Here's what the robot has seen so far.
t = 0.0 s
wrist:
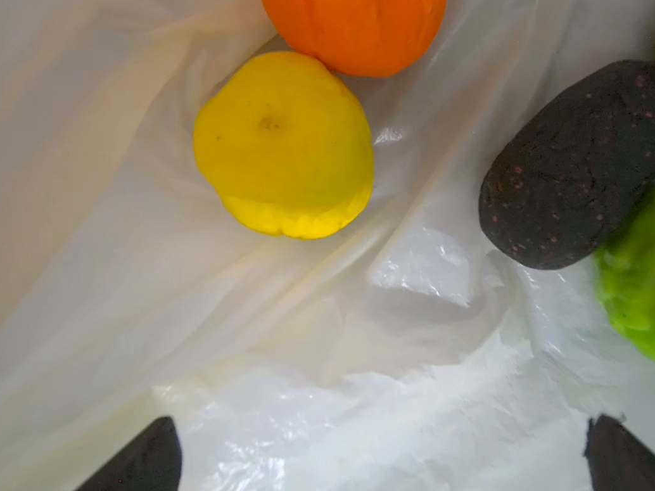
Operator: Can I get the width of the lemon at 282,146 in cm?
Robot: 6.7 centimeters
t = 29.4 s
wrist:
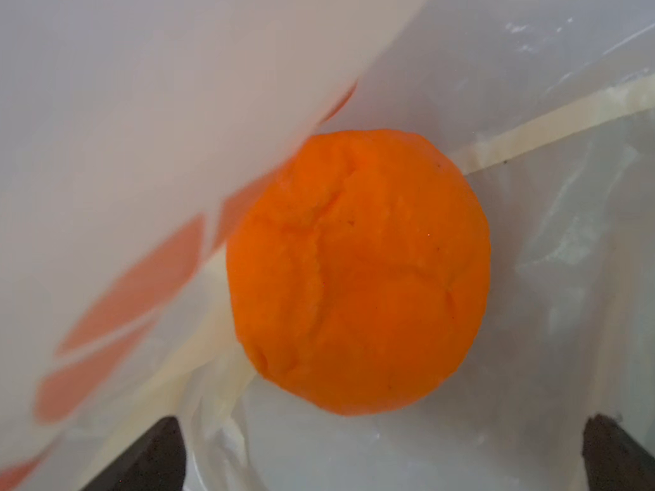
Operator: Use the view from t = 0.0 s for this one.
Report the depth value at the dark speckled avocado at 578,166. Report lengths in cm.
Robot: 16.3 centimeters
